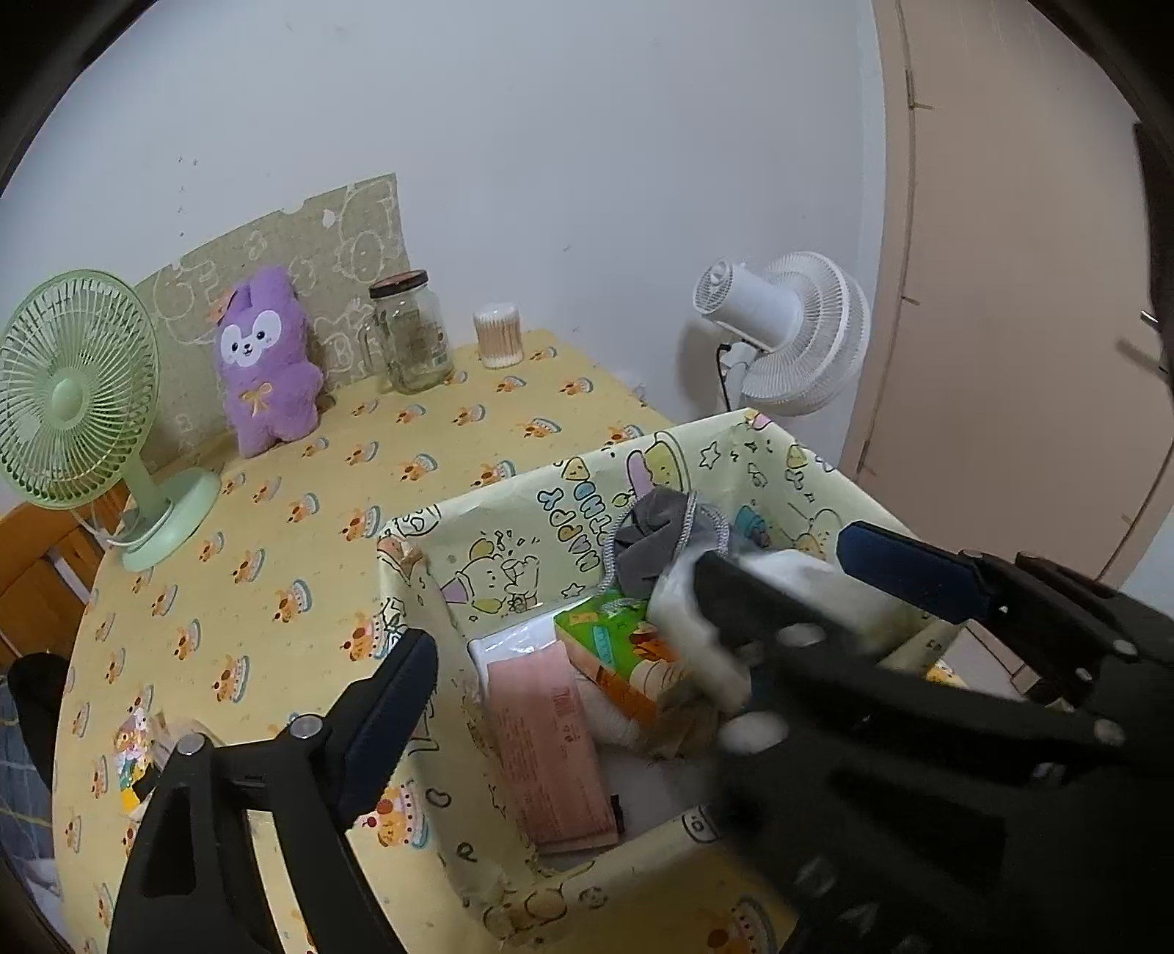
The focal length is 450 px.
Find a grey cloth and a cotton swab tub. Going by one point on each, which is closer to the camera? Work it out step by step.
Grey cloth: pixel (653, 544), depth ~ 19.6 cm
Cotton swab tub: pixel (500, 333), depth ~ 50.9 cm
Compare the depths: 19.6 < 50.9
Closer: grey cloth
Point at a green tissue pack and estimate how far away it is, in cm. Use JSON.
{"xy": [622, 646], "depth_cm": 18.7}
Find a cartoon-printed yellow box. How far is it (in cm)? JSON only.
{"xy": [513, 514], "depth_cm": 19.2}
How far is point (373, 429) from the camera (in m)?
0.445
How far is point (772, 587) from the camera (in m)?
0.095
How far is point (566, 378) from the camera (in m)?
0.491
